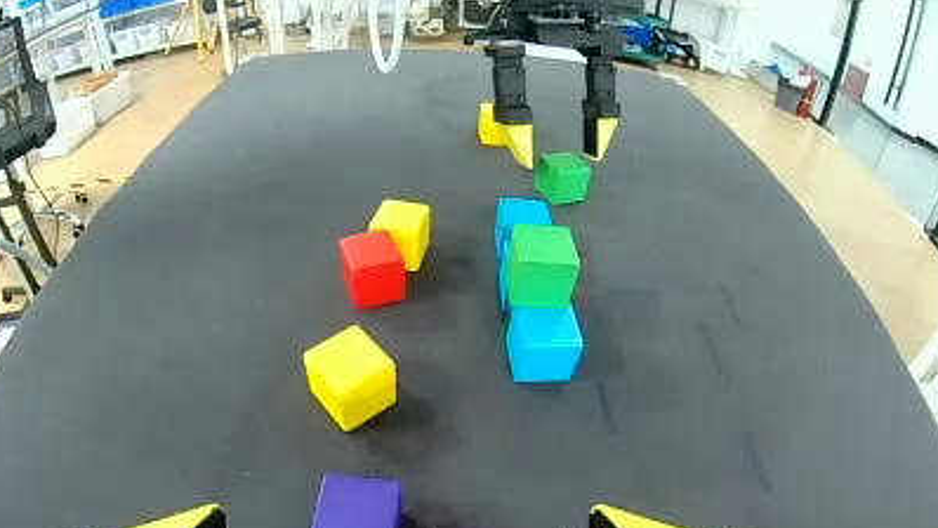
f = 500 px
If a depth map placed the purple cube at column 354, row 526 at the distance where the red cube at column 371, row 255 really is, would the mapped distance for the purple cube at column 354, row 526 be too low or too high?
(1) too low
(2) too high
2
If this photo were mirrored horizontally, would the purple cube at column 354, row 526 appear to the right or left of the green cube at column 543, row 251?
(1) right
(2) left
1
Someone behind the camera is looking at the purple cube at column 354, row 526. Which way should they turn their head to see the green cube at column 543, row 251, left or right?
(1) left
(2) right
2
